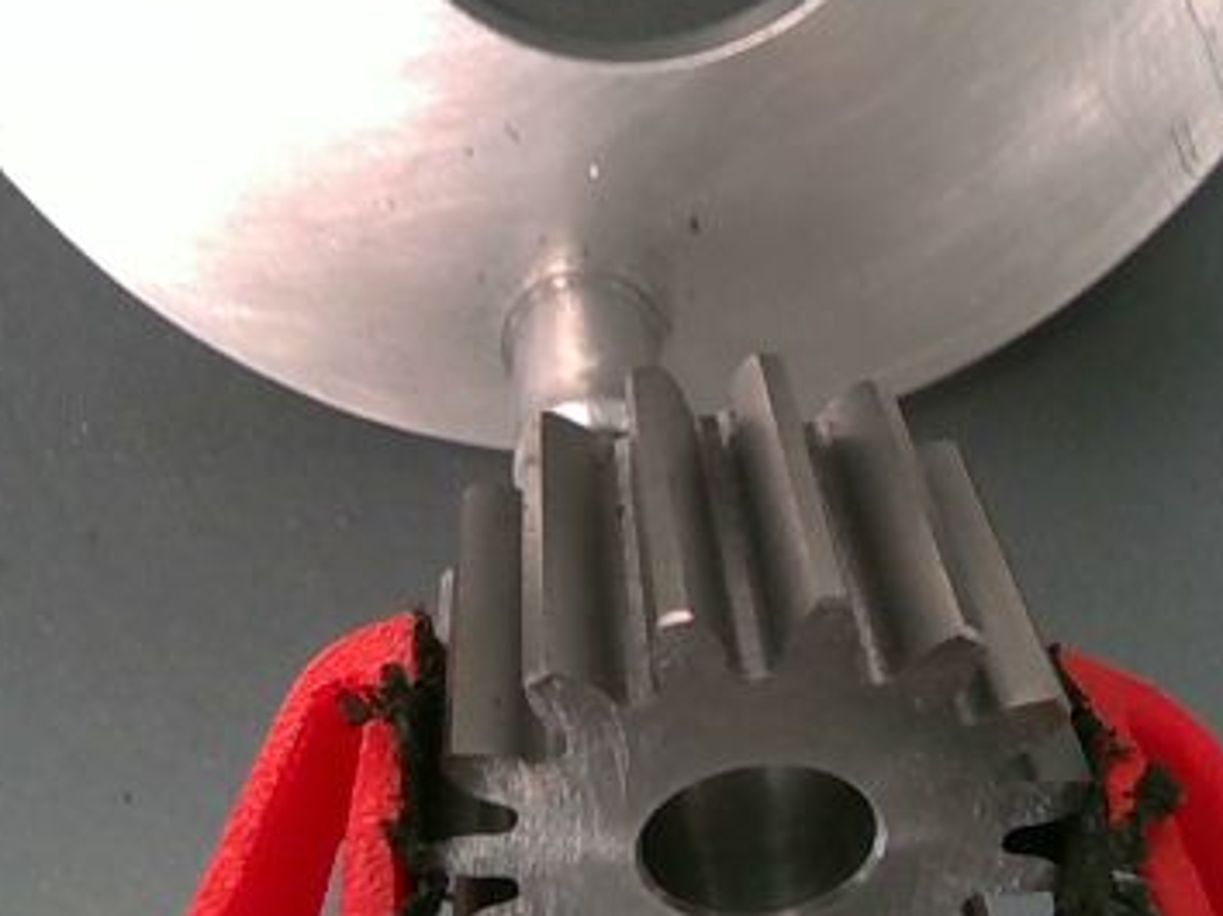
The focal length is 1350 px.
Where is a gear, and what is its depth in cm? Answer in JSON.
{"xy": [758, 734], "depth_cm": 7.8}
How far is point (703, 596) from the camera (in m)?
0.08
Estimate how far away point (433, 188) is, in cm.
13.2
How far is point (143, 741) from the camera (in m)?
0.17
